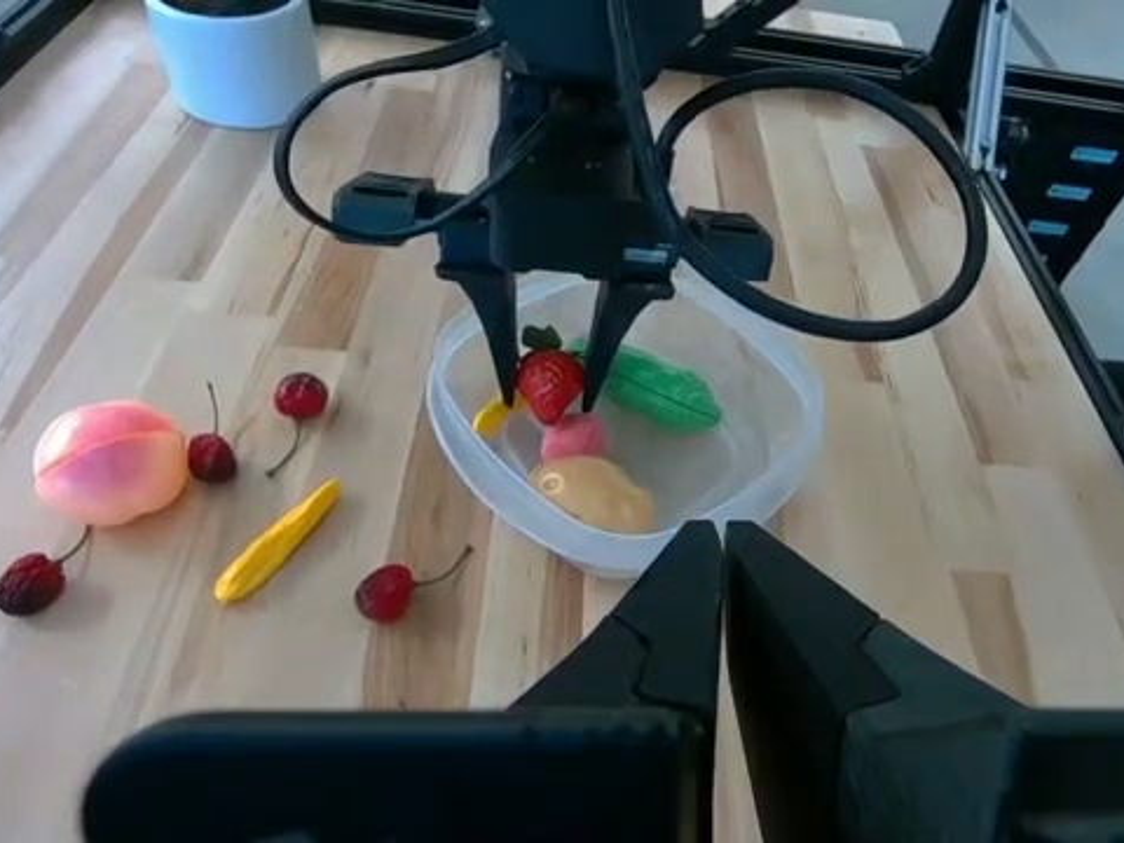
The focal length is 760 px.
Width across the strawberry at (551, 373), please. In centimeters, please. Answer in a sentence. For the strawberry at (551, 373), the width is 3.0 cm.
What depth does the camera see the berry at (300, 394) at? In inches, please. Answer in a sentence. In this image, the depth of the berry at (300, 394) is roughly 14.5 in.
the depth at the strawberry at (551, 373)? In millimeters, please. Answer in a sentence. From the viewpoint of this photo, the strawberry at (551, 373) is 353 mm away.
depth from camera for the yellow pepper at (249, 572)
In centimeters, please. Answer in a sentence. The yellow pepper at (249, 572) has a depth from the camera of 31.7 cm.
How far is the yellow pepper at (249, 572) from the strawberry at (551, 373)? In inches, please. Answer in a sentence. Measured point to point, the yellow pepper at (249, 572) and the strawberry at (551, 373) are 6.1 in apart.
